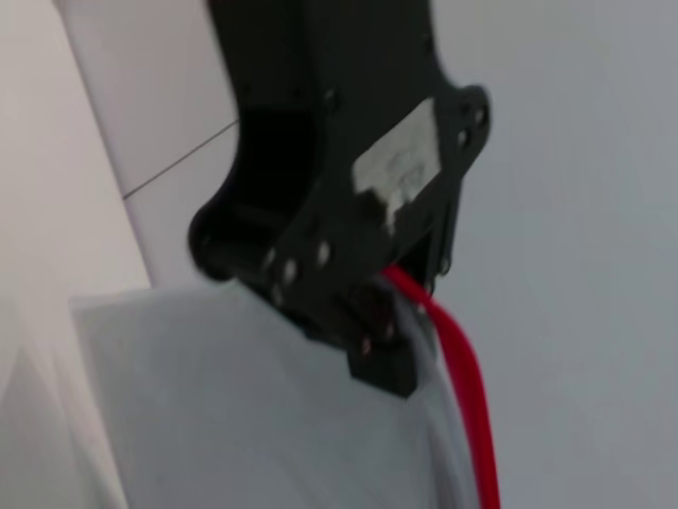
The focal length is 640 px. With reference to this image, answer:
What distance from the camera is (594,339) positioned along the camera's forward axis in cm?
37.0

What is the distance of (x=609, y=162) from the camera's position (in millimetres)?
395

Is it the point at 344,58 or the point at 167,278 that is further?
the point at 167,278

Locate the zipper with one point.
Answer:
(466, 371)

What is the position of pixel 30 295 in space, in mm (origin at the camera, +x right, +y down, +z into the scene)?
(-203, 25, 416)

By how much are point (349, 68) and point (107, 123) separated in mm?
497

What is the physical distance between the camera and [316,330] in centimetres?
16.9

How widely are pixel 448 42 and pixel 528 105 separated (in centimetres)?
7.8

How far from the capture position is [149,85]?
56.6cm

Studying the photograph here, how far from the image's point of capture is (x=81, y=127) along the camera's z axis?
56.2 centimetres

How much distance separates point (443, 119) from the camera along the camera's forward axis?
16.1 centimetres

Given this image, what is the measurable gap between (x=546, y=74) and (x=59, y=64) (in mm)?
423

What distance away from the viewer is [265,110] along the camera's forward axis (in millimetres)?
139

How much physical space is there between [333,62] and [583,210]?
0.992 feet

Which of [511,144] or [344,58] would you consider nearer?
[344,58]

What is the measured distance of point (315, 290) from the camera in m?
0.146

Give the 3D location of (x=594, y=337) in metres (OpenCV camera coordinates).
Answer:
(0.143, 0.047, 0.370)

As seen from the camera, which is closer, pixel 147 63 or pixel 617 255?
pixel 617 255
